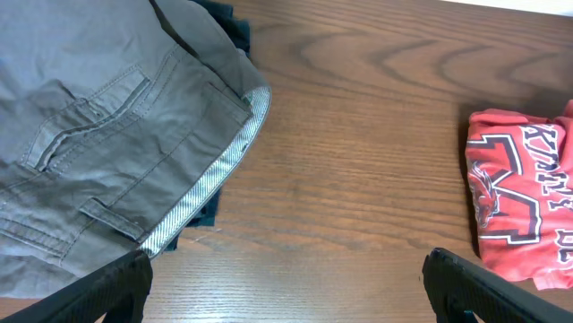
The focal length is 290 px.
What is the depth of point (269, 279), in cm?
33.9
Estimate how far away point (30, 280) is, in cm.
21.6
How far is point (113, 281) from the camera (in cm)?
7.5
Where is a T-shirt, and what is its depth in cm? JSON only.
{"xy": [520, 144], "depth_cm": 32.1}
